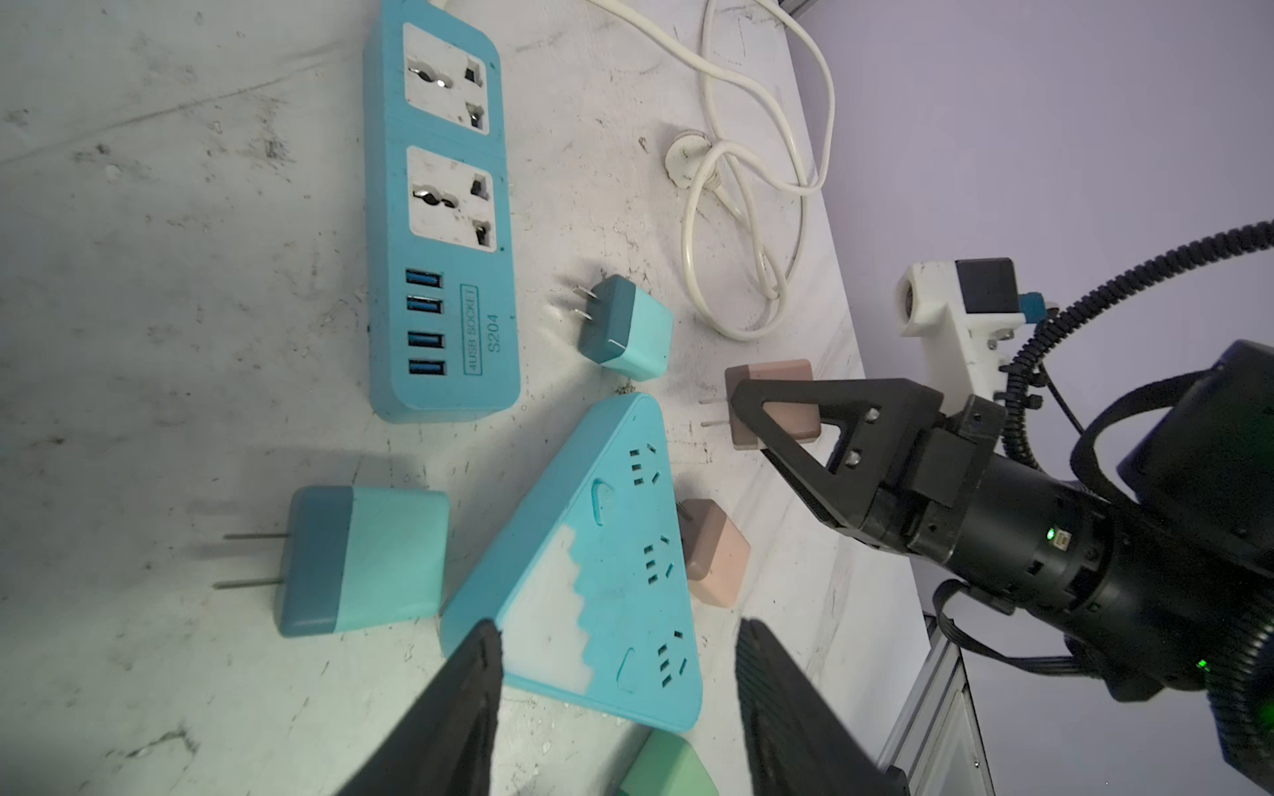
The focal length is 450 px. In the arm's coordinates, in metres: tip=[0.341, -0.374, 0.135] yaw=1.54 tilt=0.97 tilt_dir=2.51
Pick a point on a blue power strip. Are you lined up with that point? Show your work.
Blue power strip: at (440, 230)
Spot straight below the gripper: (472, 606)
Gap right in the image ~ -0.025 m
Gap up in the image ~ 0.127 m
Image right, in the arm's axes = (cos(yaw), sin(yaw)) = (cos(1.54), sin(1.54)) = (0.031, 1.000)
Image up, in the arm's axes = (-sin(yaw), cos(yaw)) = (-1.000, 0.031)
Move = gap right * image right + gap up * image up = -0.025 * (0.031, 1.000) + 0.127 * (-1.000, 0.031) = (-0.128, -0.021) m
Target = tip + move = (0.341, -0.374) + (-0.128, -0.021) = (0.213, -0.395) m
Length of the move = sqrt((-0.128)**2 + (-0.021)**2) = 0.130 m
Lined up (within 0.02 m)? 0.130 >= 0.02, so no
